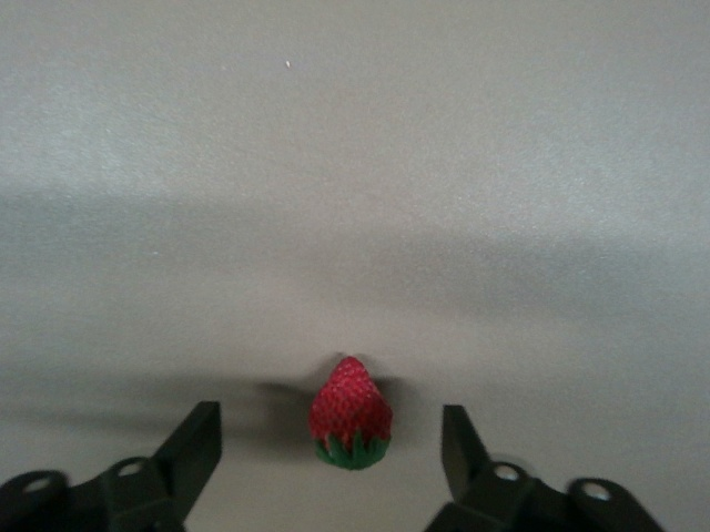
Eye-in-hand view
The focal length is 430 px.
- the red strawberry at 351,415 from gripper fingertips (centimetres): 2.0
